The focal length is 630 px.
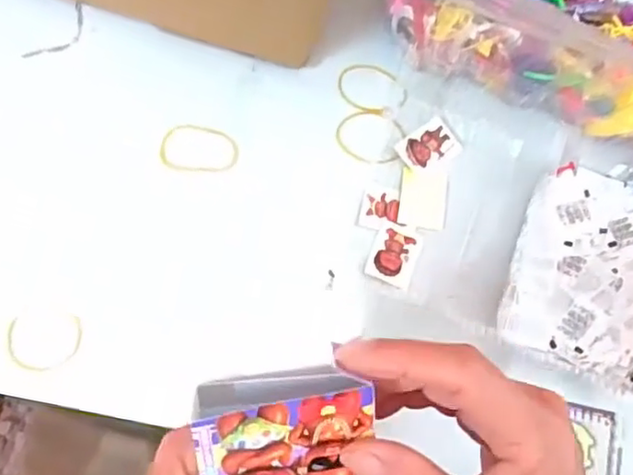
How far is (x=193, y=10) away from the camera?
0.417 meters

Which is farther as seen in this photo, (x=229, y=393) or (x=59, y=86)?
(x=59, y=86)

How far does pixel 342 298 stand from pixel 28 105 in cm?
24.7

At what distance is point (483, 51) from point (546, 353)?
7.84 inches

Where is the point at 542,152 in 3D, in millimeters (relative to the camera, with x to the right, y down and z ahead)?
(157, -59, 439)

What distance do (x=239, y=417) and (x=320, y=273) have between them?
20.3 cm

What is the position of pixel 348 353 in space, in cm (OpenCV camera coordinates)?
(1.2, 4.3, 23.1)

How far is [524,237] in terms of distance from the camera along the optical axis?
0.431 metres

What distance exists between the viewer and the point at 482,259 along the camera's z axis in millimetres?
427

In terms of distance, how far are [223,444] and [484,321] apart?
0.238m

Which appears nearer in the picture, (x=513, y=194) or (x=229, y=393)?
(x=229, y=393)

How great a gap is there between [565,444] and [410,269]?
0.671 ft

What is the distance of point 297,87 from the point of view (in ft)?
1.423

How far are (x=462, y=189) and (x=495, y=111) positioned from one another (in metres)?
0.060

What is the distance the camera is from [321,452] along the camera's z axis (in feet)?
0.770

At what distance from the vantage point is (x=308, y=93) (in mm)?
435

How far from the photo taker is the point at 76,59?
0.419 meters

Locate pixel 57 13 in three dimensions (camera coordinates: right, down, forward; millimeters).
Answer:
(-170, -147, 414)

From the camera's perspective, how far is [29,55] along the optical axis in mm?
414

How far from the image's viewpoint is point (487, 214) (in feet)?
1.427
